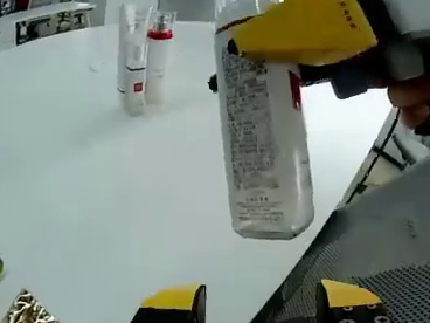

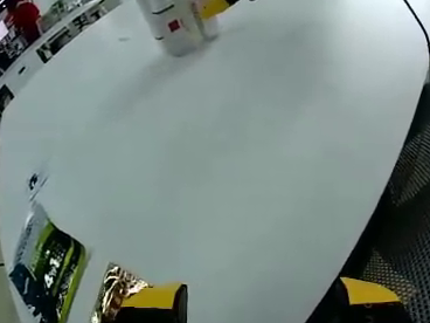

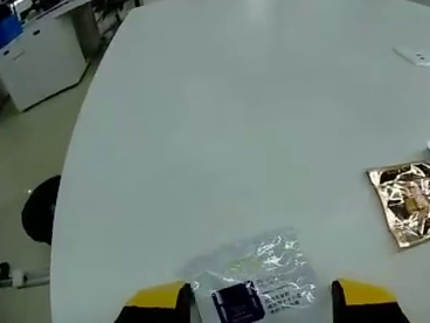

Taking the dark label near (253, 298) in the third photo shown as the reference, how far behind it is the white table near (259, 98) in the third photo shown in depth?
The gap is 10.9 cm.
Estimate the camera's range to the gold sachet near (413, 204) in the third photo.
Estimated at 12.5 cm.
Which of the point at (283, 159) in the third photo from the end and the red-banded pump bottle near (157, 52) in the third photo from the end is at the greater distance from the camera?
The red-banded pump bottle near (157, 52) in the third photo from the end, by depth.
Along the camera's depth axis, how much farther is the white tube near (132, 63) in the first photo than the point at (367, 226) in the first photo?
About 11.2 cm.
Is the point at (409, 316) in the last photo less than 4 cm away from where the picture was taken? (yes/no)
No.
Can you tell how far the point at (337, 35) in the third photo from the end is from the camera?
Roughly 6.4 cm.
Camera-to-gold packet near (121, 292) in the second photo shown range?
That's 17.2 cm.
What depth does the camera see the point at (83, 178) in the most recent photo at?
19.5 cm, roughly.
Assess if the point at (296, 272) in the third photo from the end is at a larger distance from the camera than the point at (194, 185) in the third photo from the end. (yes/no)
No.
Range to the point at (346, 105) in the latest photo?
Roughly 20.6 cm from the viewpoint.
